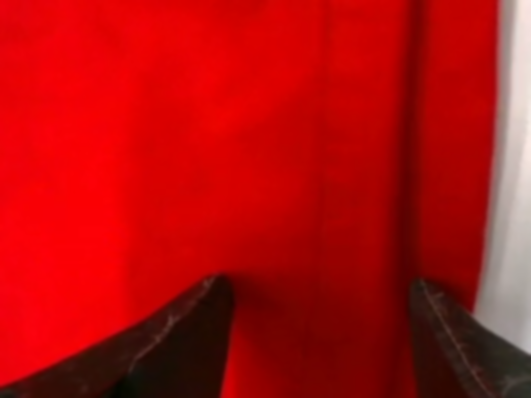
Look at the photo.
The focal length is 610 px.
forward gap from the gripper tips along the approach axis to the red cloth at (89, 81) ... 4 centimeters
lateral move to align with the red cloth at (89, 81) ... left: 6 centimeters
